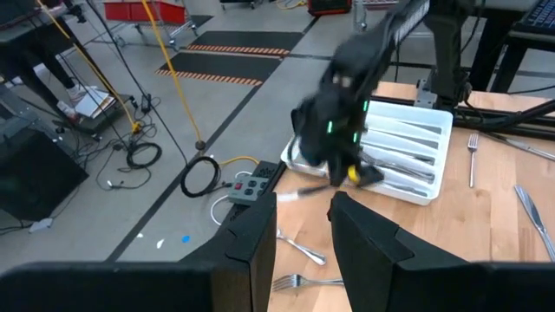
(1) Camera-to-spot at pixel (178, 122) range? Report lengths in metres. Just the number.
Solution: 2.53
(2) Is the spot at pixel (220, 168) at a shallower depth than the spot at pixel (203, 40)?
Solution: yep
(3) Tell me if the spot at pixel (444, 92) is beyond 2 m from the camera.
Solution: nope
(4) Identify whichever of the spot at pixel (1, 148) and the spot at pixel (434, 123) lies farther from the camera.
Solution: spot at pixel (1, 148)
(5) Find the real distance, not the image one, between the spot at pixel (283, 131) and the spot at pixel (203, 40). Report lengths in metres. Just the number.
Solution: 2.23
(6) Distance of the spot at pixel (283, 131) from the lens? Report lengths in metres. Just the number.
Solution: 2.19
